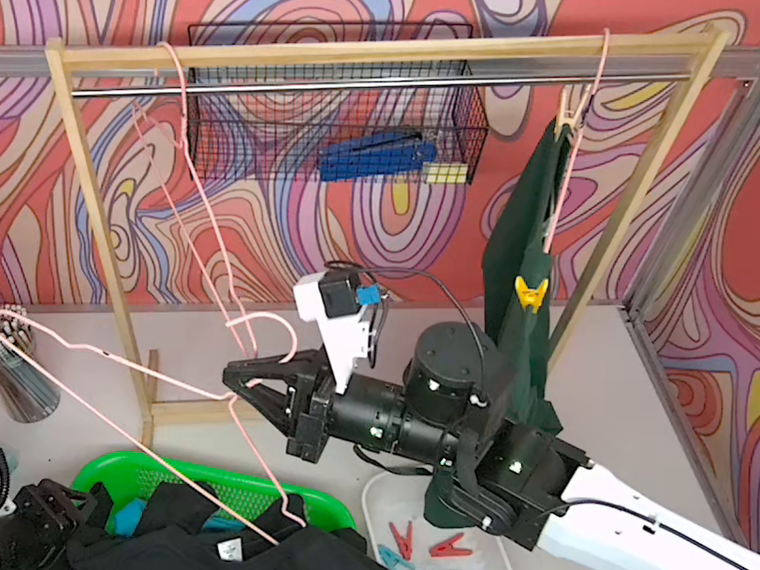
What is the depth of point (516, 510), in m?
0.499
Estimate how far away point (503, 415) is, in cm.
50.2
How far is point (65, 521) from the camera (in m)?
0.696
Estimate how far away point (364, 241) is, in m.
1.177
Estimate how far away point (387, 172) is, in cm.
84.8
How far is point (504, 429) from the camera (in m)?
0.543
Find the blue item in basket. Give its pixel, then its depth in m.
(360, 157), 0.836 m
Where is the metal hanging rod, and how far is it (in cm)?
(307, 86), 63.2 cm
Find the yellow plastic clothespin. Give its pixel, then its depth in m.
(532, 297), 0.645 m
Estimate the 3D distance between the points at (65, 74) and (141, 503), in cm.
52.7
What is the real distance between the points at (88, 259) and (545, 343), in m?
0.758
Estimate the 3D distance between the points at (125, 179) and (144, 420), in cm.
37.9
